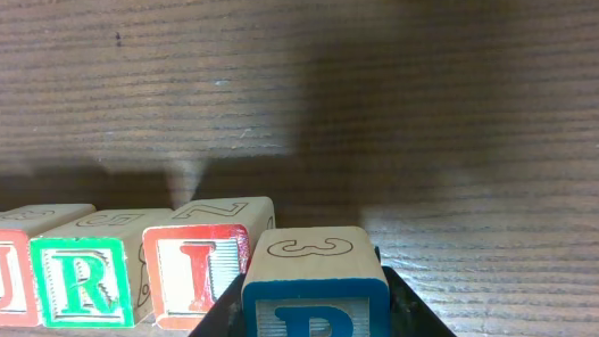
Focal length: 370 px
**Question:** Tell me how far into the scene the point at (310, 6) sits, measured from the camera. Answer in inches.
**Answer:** 4.5 in

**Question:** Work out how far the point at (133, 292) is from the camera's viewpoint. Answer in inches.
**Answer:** 4.1 in

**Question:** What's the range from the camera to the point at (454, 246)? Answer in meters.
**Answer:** 0.118 m

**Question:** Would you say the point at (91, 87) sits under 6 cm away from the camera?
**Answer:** No

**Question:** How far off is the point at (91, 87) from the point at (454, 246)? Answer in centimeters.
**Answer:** 13.4 cm

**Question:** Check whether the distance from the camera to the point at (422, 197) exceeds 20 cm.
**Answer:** No

